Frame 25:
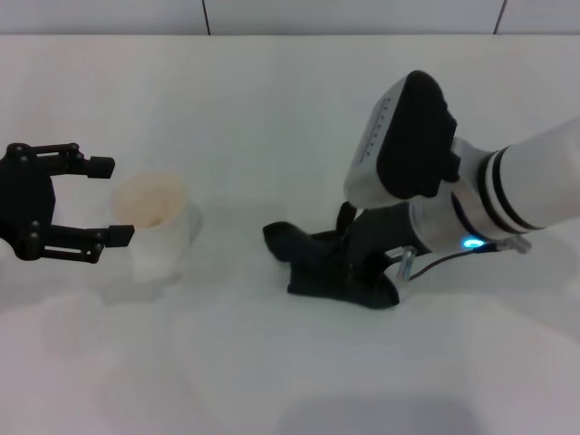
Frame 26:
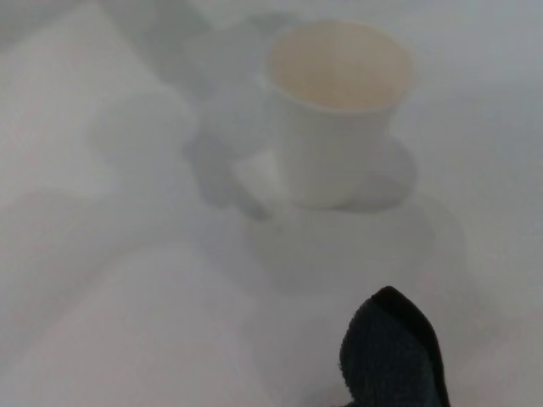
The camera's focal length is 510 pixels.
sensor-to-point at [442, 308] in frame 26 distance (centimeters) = 26.1
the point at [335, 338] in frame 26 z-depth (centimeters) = 24.8
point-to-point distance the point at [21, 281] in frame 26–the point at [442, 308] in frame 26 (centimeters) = 21.1
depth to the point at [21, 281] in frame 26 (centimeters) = 25.8
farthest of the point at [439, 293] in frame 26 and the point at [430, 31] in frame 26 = point at [430, 31] in frame 26
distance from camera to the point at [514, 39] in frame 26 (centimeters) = 40.3
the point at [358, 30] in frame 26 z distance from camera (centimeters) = 25.1
